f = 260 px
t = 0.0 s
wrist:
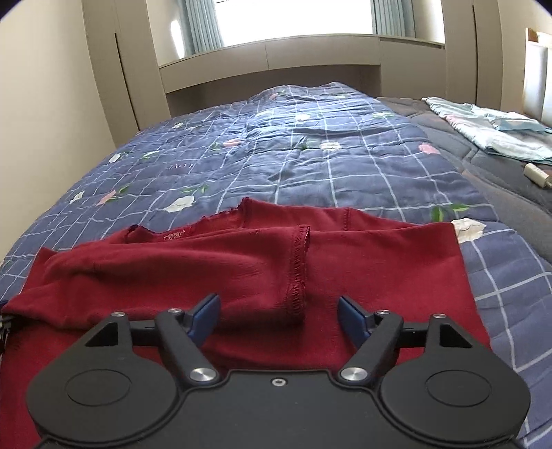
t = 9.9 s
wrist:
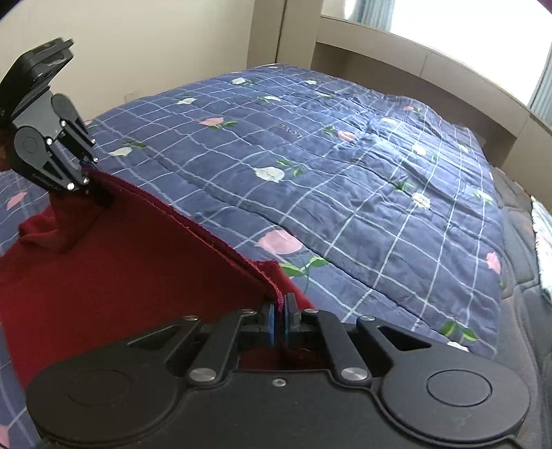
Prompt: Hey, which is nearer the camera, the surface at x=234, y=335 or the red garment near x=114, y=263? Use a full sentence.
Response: Weighing the surface at x=234, y=335 against the red garment near x=114, y=263 for camera distance, the nearer is the surface at x=234, y=335.

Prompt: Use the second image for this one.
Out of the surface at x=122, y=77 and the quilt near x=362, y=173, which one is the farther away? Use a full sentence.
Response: Between the surface at x=122, y=77 and the quilt near x=362, y=173, the object deeper in the scene is the surface at x=122, y=77.

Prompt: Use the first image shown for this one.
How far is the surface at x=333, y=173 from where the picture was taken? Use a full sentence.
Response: From the lens, the surface at x=333, y=173 is about 32.8 centimeters away.

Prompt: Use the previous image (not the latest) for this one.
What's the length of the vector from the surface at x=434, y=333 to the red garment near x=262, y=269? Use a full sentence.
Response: The red garment near x=262, y=269 lies at a distance from the surface at x=434, y=333 of about 13.0 centimeters.

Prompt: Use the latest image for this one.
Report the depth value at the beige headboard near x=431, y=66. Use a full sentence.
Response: From the lens, the beige headboard near x=431, y=66 is about 100.3 centimeters away.

